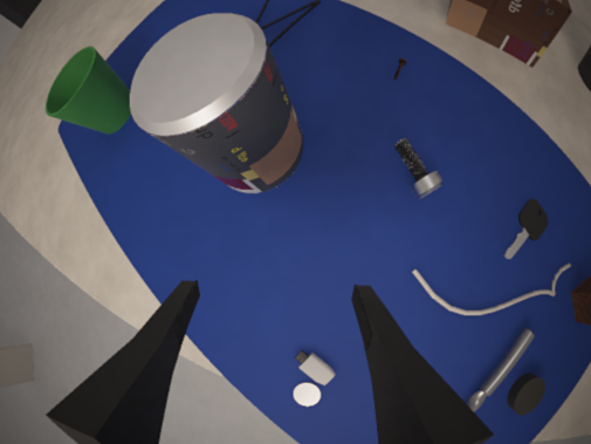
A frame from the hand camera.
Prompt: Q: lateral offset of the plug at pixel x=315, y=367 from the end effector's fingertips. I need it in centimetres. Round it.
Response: Taken left-right from the claw, the plug at pixel x=315, y=367 is located 3cm right.

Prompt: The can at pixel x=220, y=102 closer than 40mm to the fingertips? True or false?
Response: false

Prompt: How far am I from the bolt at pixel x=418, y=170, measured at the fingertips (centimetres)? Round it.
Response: Straight-line range from the fingertips to the bolt at pixel x=418, y=170: 13cm.

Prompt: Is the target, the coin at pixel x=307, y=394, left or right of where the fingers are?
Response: With the gripper as reference, the coin at pixel x=307, y=394 sits to the right.

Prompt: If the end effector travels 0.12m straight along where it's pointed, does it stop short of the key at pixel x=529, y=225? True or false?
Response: false

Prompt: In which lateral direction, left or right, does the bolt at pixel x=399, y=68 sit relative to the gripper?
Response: To bring the tool in line with the bolt at pixel x=399, y=68, nudge it right.

